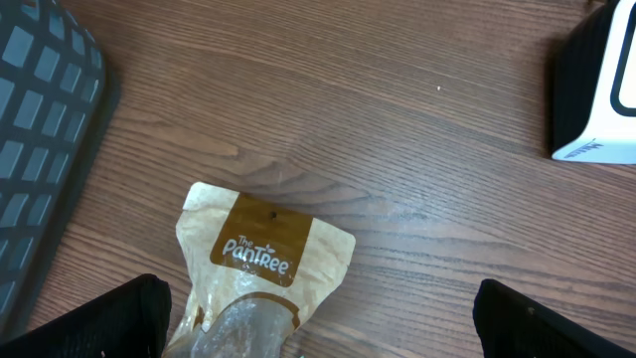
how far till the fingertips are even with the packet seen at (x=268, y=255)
130 mm
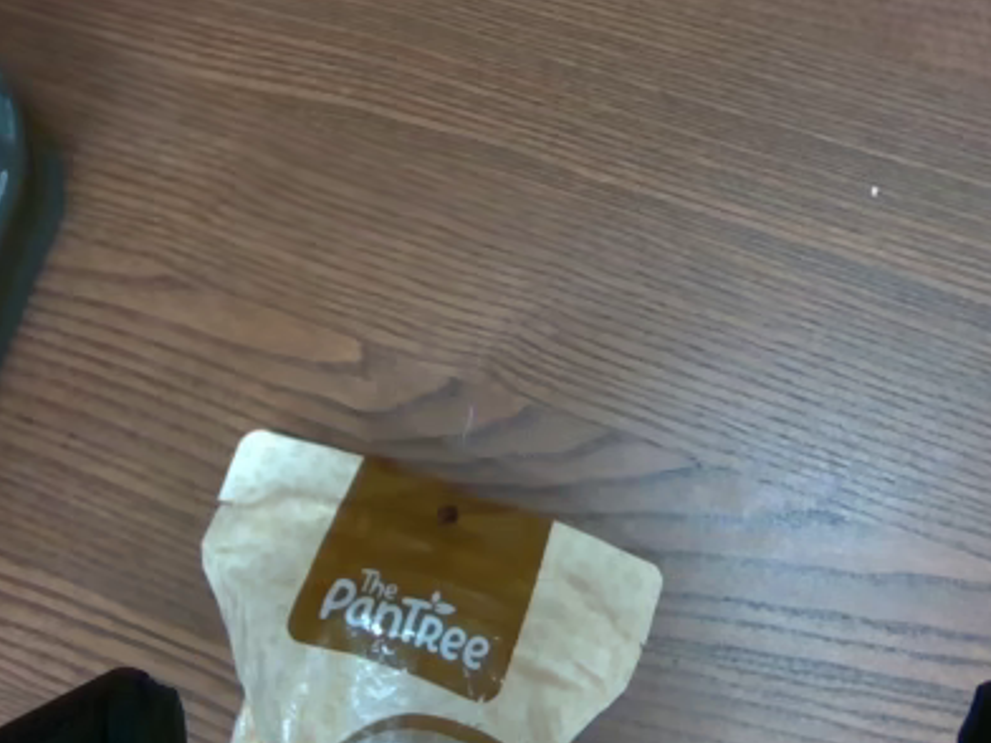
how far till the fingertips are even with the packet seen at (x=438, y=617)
130 mm
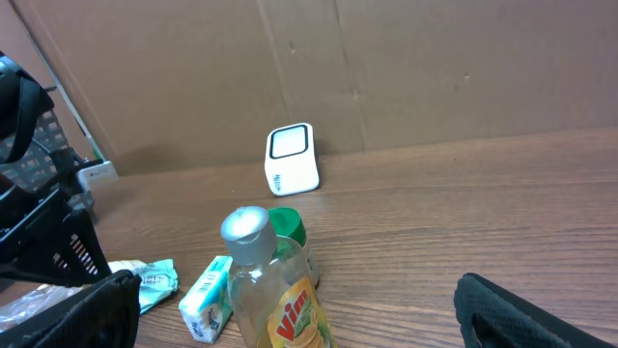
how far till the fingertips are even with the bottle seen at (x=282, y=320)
69 mm
